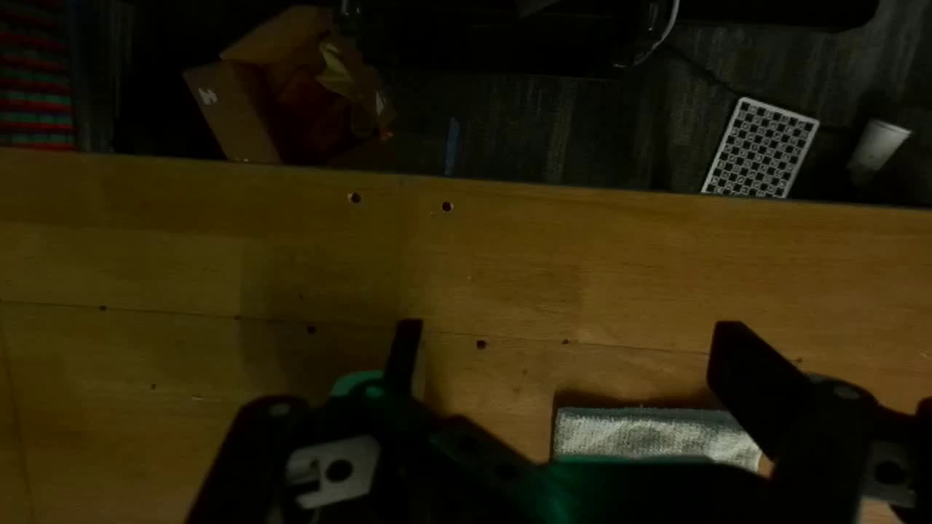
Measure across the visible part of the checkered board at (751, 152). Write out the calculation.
Real span ≈ 20.4 cm
Edges: (722, 140), (797, 172)
Apparent span = sqrt((797 - 722)^2 + (172 - 140)^2) = 82 px
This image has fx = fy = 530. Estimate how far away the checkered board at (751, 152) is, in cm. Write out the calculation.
Depth = focal length * real span / apparent span = 530 * 20.4 / 82 = 131.9 cm
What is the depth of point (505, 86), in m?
1.330
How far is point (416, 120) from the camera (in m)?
1.363
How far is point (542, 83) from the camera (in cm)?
132.3
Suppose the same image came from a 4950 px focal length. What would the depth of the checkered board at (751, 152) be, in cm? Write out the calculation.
Depth = focal length * real span / apparent span = 4950 * 20.4 / 82 = 1231.5 cm
